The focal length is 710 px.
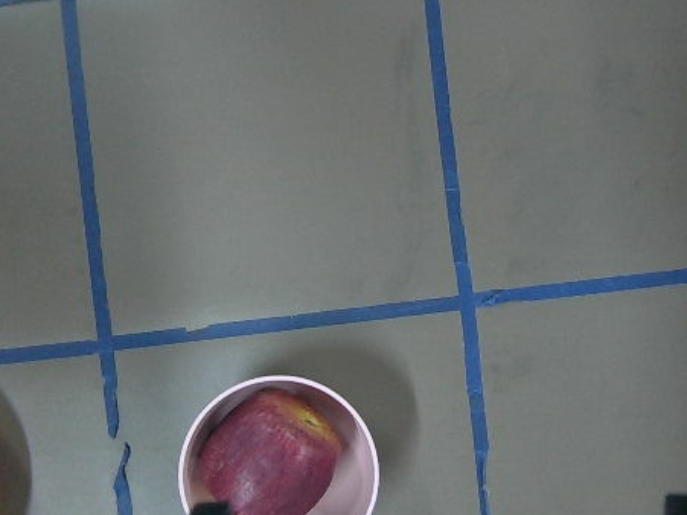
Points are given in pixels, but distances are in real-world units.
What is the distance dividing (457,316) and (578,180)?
0.122 m

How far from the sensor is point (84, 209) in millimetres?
484

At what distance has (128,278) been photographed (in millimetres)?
483

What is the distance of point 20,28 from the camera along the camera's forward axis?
0.485 meters

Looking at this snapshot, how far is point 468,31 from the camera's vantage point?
18.46 inches

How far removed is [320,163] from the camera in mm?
475

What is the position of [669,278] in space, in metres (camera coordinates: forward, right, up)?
(0.463, 0.219, -0.014)

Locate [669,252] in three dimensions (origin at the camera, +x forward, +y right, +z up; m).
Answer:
(0.463, 0.219, 0.004)

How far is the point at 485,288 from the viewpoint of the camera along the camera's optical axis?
18.51 inches

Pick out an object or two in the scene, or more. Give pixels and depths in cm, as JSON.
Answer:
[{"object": "apple", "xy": [268, 460], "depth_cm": 41.3}]

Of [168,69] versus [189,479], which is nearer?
[189,479]

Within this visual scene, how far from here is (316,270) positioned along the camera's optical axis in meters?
0.477

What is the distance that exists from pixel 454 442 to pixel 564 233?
0.521 ft

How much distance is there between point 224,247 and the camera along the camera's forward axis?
479 mm

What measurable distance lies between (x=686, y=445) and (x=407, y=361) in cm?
19.7

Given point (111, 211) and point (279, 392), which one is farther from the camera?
point (111, 211)

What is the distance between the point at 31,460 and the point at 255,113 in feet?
0.907

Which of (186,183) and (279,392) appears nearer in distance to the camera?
(279,392)
